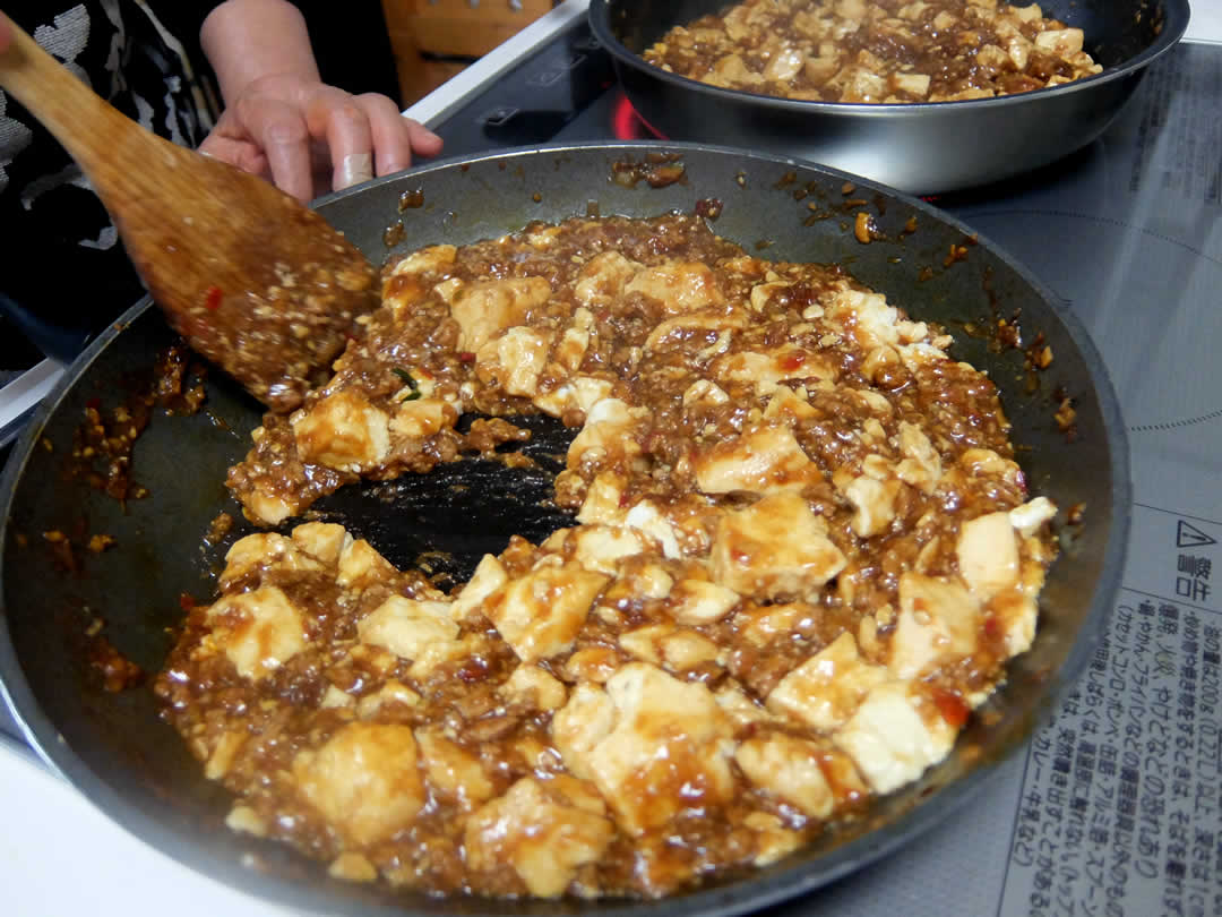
[request] What's the camera depth reading for the white tofu piece located at x=650, y=746? Tell me briefly.
[reply] About 263 millimetres from the camera.
[request] Verify: the surface at x=1029, y=482 has smaller depth from the camera than the surface at x=1160, y=341.
[reply] Yes.
[request] From where this photo was taken, how far away is the surface at x=334, y=335? Answer in a sentence.
[reply] I'd estimate 378 millimetres.
